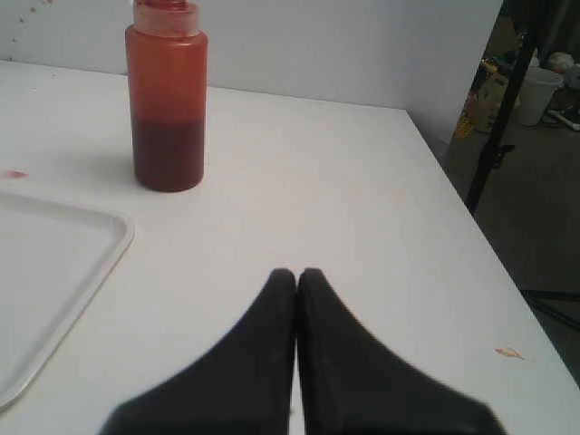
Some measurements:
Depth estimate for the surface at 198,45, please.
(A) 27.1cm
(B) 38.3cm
B

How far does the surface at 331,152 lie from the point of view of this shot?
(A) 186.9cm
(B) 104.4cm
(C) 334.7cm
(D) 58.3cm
D

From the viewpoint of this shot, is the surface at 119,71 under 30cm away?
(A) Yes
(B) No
B

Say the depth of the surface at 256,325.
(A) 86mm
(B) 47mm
A

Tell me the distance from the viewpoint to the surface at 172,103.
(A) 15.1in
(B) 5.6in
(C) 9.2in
A

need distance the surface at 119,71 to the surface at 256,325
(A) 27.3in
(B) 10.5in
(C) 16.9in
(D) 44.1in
A

